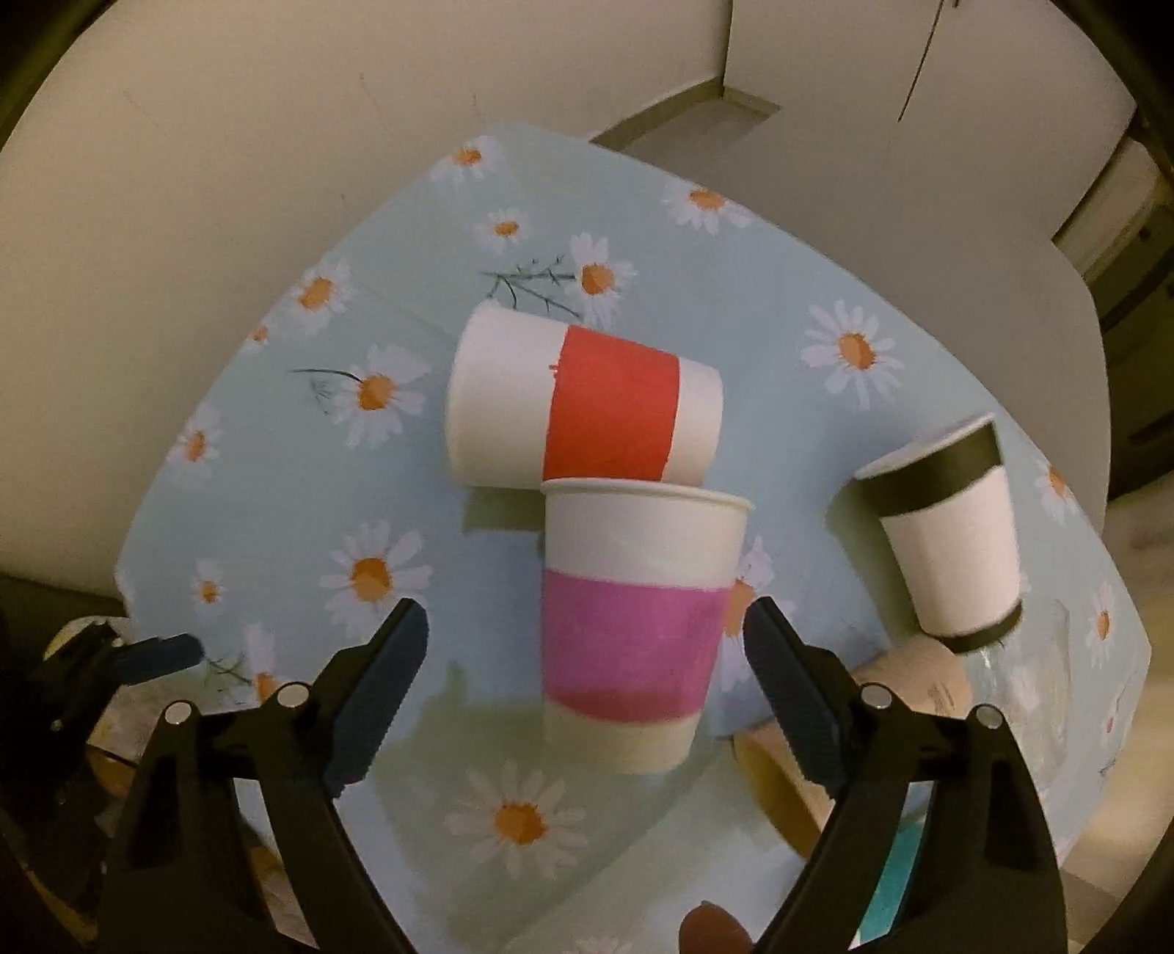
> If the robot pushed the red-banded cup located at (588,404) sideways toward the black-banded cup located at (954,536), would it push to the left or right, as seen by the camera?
Right
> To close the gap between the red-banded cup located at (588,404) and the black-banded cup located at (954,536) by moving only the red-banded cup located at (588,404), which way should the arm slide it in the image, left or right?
Right
